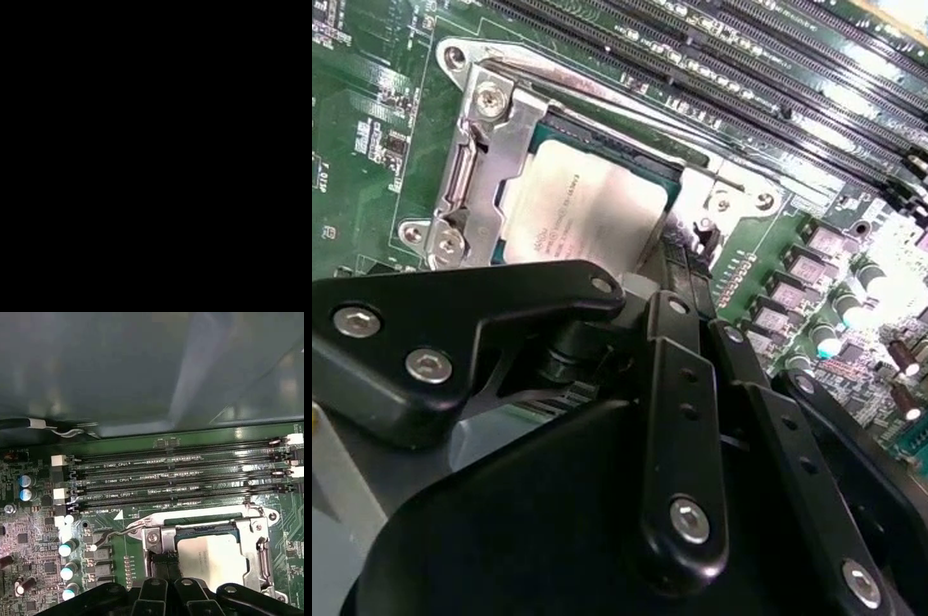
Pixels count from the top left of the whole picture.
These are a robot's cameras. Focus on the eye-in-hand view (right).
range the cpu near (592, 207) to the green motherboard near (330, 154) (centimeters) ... 7.9
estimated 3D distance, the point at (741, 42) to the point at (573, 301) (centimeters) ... 8.0
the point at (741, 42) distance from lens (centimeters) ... 12.6
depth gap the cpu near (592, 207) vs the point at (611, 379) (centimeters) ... 3.8
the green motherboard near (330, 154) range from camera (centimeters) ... 15.0
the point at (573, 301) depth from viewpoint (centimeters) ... 10.2
